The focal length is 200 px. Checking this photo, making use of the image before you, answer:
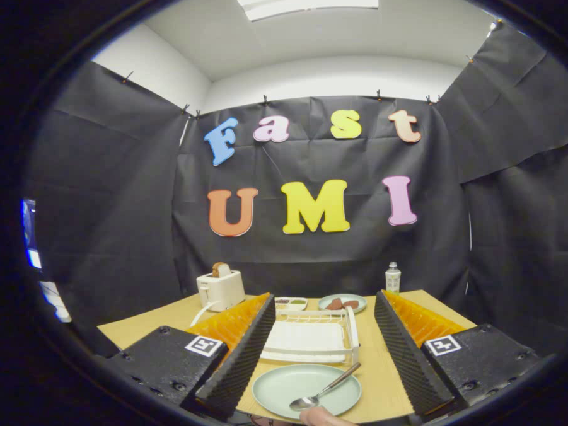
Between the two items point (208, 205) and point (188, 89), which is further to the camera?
point (188, 89)

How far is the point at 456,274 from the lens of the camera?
74.0 centimetres

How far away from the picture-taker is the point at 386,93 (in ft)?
3.59

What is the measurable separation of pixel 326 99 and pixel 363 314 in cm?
137.9

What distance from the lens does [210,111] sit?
1.29 metres

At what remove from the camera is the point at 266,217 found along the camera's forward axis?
3.511 feet

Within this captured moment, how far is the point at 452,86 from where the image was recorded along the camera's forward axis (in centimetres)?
65.9

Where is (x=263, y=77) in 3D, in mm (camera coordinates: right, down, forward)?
(-288, -1472, 1510)

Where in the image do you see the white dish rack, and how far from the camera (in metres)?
[312, 337], 0.465 metres

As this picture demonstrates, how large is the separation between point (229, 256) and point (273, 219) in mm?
341

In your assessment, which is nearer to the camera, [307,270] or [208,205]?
[307,270]

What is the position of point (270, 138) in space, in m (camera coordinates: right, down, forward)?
(-0.096, -0.504, 1.134)

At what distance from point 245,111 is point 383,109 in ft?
3.02

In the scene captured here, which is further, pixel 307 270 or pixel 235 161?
pixel 235 161

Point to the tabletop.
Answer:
(387, 387)

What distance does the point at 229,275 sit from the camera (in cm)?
78.4

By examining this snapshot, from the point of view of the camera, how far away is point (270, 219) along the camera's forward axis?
3.493 feet

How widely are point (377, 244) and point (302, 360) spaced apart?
75.0 cm

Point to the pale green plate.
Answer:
[306, 391]

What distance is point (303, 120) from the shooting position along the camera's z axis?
1124 mm
